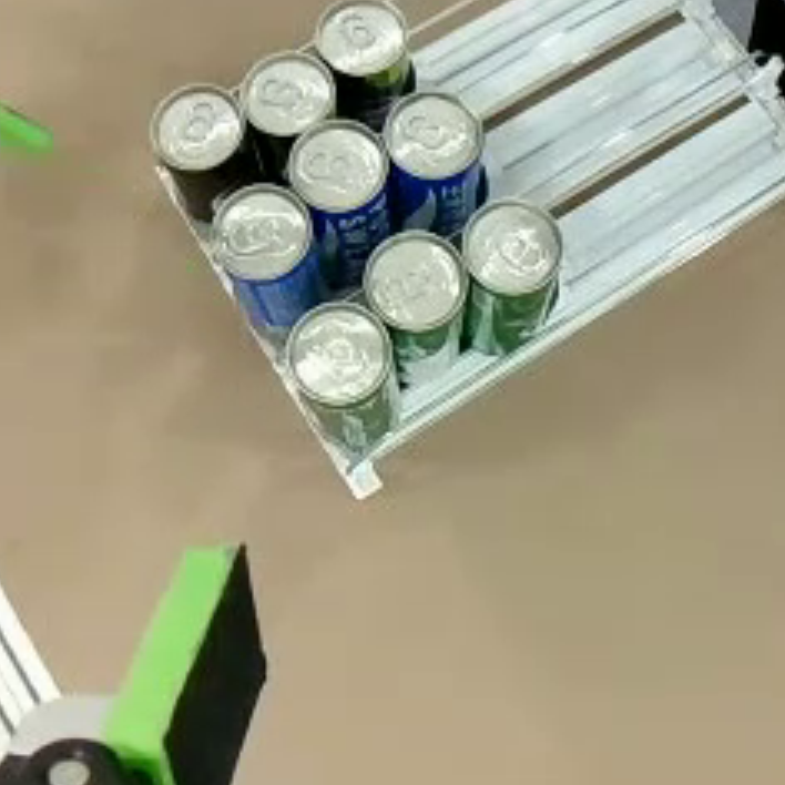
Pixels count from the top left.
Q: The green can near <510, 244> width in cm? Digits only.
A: 4.3
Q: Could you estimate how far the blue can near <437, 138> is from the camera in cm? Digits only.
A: 61.9
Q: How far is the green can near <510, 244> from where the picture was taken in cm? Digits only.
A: 60.4
